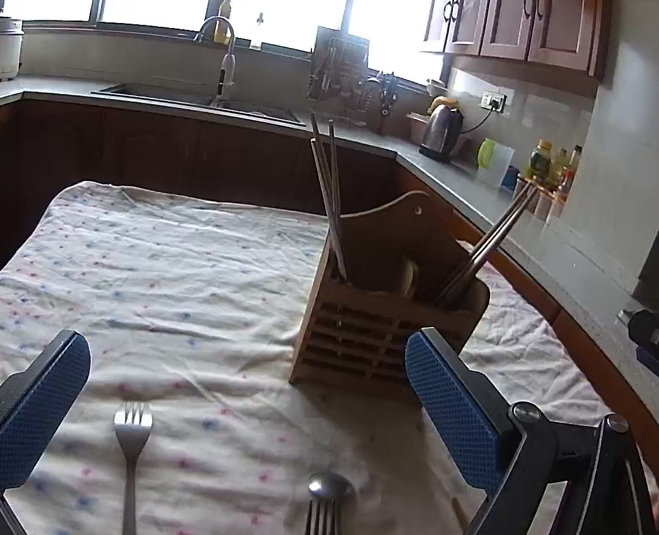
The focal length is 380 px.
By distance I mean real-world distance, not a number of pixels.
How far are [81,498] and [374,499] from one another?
211 millimetres

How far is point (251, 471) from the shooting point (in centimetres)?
25.4

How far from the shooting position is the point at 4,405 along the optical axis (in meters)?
0.057

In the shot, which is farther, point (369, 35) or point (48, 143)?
point (369, 35)

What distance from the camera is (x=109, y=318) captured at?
1.087 feet

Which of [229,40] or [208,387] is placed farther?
[229,40]

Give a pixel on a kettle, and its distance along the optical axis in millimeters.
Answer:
(441, 131), 1450 millimeters

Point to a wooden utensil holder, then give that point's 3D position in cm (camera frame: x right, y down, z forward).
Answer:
(379, 321), at (4.2, 4.5, 31.8)

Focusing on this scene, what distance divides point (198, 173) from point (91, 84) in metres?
0.676

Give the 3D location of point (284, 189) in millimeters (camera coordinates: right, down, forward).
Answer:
(-163, -284, 1380)

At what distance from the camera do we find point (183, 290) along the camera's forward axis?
415 mm

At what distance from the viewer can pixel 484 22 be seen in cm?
123.0

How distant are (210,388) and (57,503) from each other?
0.165 meters

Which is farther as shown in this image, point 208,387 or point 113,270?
point 113,270

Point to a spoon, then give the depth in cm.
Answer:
(333, 492), 25.8 cm

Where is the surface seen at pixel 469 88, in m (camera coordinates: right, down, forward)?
(0.799, -0.916, 1.819)

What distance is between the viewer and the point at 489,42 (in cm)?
121.8

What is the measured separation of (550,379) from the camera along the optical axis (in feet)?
1.506

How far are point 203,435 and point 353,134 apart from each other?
138.1 centimetres

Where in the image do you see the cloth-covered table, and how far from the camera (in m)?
[164,274], 0.428 m

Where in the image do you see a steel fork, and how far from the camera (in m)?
(131, 486), 0.206 m

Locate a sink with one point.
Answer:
(201,99)

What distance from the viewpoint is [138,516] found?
0.190 m
